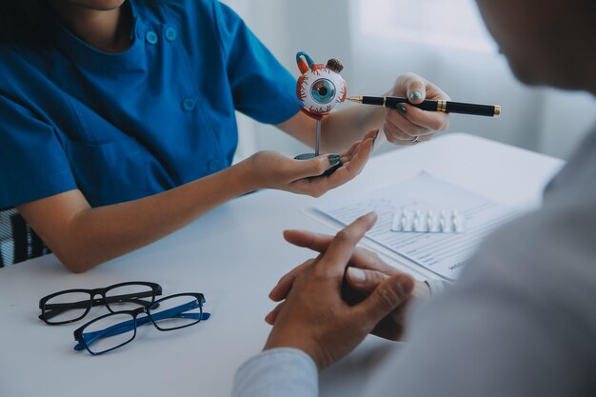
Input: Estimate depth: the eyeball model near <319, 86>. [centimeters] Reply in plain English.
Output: Approximately 93.3 cm.
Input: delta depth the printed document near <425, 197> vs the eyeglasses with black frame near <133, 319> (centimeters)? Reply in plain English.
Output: Around 23.1 cm, I think.
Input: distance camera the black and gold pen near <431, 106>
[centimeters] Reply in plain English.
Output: Roughly 93.5 cm from the viewpoint.
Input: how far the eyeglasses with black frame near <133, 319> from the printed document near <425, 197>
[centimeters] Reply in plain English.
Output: 39.8 cm
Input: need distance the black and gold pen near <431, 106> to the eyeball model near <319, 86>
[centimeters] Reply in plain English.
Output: About 12.0 cm, straight-line.
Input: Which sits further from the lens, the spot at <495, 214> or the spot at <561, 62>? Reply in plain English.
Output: The more distant is the spot at <495, 214>.
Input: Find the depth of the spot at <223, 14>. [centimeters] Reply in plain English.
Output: Around 114.4 cm.
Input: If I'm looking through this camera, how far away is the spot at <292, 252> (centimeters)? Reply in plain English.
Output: Around 94.6 cm.
